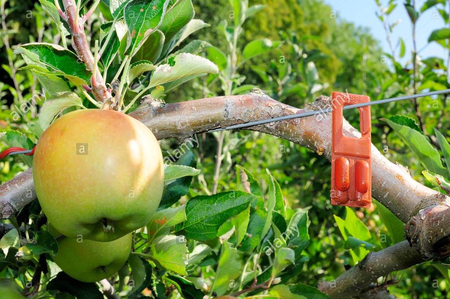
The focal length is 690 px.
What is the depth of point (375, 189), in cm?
45.1
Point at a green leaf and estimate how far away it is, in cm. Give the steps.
Location: (212, 213)
Edges: (178, 228), (248, 193)
Apparent span = sqrt((248 - 178)**2 + (228 - 193)**2) = 78 px
Physical span ~ 6.3 cm
Depth = focal length * physical span / apparent span = 690 * 6.3 / 78 = 55.7 cm
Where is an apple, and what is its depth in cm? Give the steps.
Location: (97, 174)
Edges: (55, 120), (141, 227)
Apparent span = sqrt((141 - 55)**2 + (227 - 120)**2) = 137 px
Physical span ~ 8.2 cm
Depth = focal length * physical span / apparent span = 690 * 8.2 / 137 = 41.3 cm
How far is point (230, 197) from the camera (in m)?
0.545
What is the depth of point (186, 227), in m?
0.552
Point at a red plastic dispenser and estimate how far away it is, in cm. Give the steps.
Location: (350, 155)
Edges: (349, 94), (352, 206)
Apparent span = sqrt((352 - 349)**2 + (206 - 94)**2) = 112 px
Physical span ~ 7.3 cm
Depth = focal length * physical span / apparent span = 690 * 7.3 / 112 = 45.0 cm
